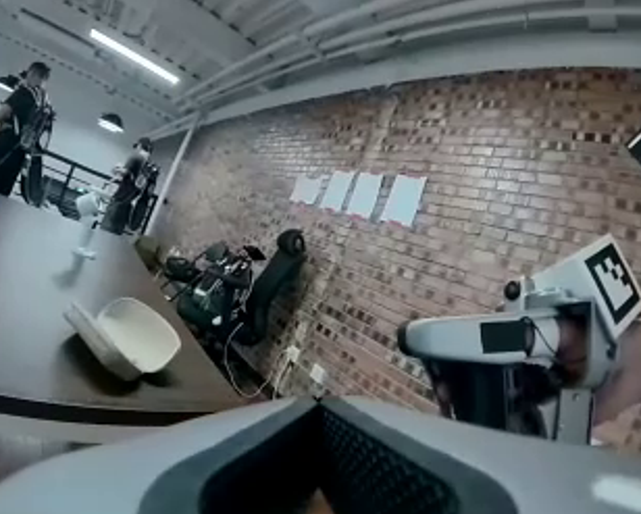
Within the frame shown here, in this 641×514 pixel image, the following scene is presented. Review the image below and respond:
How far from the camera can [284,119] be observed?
293.7cm

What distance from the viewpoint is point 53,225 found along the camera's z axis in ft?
2.831

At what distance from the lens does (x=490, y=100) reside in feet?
4.919

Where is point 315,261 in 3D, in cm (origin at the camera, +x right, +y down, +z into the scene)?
(-3.4, 2.9, 207.5)

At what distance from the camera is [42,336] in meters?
0.342

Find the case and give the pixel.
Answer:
[121, 338]

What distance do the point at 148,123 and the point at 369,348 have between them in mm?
5469

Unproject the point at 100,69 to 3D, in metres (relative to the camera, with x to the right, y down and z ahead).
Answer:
(-3.675, -3.110, 4.044)

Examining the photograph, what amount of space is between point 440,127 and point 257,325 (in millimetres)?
1612

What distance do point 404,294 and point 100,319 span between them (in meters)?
1.380

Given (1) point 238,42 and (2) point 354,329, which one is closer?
(2) point 354,329

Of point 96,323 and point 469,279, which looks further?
point 469,279

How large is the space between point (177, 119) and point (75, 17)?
7.614 feet

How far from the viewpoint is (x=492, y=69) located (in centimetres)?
152.8

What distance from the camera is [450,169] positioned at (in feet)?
5.182

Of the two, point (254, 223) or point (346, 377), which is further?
point (254, 223)

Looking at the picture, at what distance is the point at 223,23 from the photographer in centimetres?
275.1

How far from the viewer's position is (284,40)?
2.308 metres
